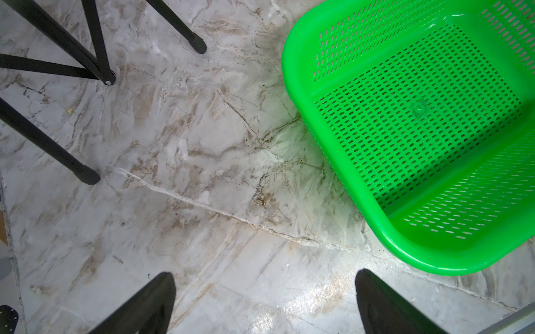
The basket at x=291, y=72 — how far ahead of the fingertips along the approach axis? Report lengths in cm.
12.9 cm.
Gripper vs the basket at x=291, y=72 in the camera picture: move up or move down to point straight at it?
Up.
Horizontal alignment with the basket at x=291, y=72 requires moving which way, left or right?
Right.
